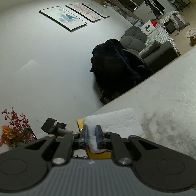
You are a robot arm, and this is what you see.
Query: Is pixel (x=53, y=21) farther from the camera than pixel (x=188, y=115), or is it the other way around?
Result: pixel (x=53, y=21)
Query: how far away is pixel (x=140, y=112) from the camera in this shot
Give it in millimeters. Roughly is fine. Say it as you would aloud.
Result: two hundred sixty-one millimetres
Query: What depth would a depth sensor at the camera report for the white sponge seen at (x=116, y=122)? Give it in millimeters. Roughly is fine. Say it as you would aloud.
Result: one hundred sixty-three millimetres
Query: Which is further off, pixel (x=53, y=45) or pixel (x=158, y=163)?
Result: pixel (x=53, y=45)
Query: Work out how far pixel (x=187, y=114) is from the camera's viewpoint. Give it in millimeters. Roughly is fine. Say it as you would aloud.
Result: one hundred thirty-eight millimetres
